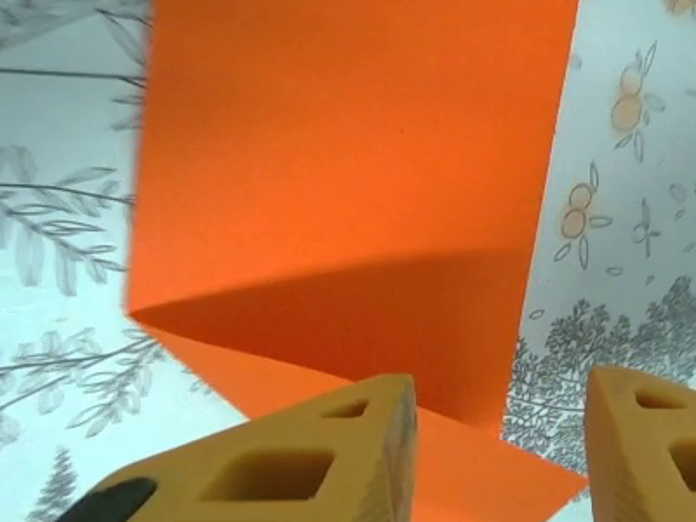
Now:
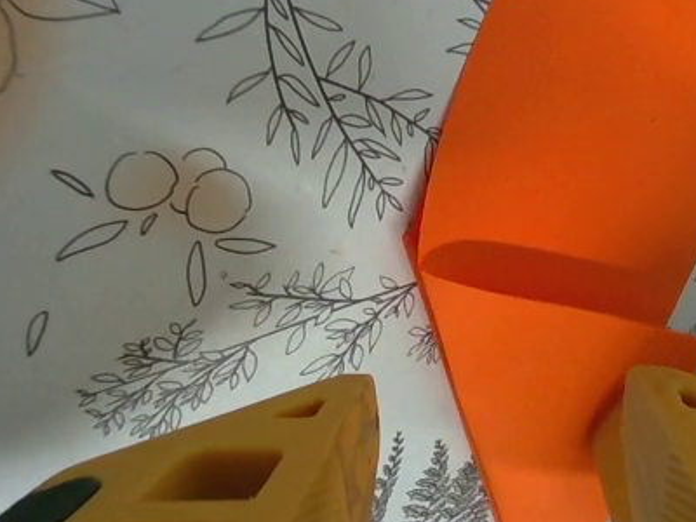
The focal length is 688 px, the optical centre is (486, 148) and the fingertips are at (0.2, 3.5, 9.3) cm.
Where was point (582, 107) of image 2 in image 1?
[305, 138]
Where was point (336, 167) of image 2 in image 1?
[29, 251]
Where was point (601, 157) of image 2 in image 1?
[354, 176]
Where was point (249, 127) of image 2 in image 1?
out of view
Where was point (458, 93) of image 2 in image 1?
[143, 161]
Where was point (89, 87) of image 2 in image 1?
out of view
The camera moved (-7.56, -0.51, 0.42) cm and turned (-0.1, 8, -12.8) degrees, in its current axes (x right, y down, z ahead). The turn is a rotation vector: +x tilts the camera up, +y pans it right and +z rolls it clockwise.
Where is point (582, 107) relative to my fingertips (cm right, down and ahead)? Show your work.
Same point in image 1: (305, 138)
Lens distortion: small
Without the rotation = (305, 138) rotated by (0.1, -8, 12.8) degrees = (206, 83)
Parallax in x = 206 - 582 = -376 px
Pixels from centre = 206 - 486 = -280 px
Depth = (focal length * move right - pixels from centre * move ahead) / parallax = (688 * (-7.56) - (-280) * 0.42) / (-376) = (-5201.28 - (-117.6)) / (-376) = -5083.68 / (-376) = 13.5 cm
Right of the camera = (x - centre x) * depth / focal length = (582 - 486) * 13.5 / 688 = 1.9 cm
Down from the camera = (y - centre y) * depth / focal length = (107 - 148) * 13.5 / 688 = -0.8 cm
From the fingertips = (right, down, depth) - fingertips = (1.9, -0.8, 13.5) - (0.2, 3.5, 9.3) = (1.7, -4.3, 4.2) cm
Would the fingertips close on that exact spot? no
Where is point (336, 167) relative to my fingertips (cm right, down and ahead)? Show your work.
Same point in image 1: (29, 251)
Lens distortion: small
Without the rotation = (29, 251) rotated by (0.1, -8, 12.8) degrees = (-137, 134)
Parallax in x = -137 - 336 = -473 px
Pixels from centre = -137 - 486 = -623 px
Depth = (focal length * move right - pixels from centre * move ahead) / parallax = (688 * (-7.56) - (-623) * 0.42) / (-473) = (-5201.28 - (-261.66)) / (-473) = -4939.62 / (-473) = 10.4 cm
Right of the camera = (x - centre x) * depth / focal length = (336 - 486) * 10.4 / 688 = -2.3 cm
Down from the camera = (y - centre y) * depth / focal length = (167 - 148) * 10.4 / 688 = 0.3 cm
From the fingertips = (right, down, depth) - fingertips = (-2.3, 0.3, 10.4) - (0.2, 3.5, 9.3) = (-2.5, -3.2, 1.1) cm
Would the fingertips close on that exact spot? no
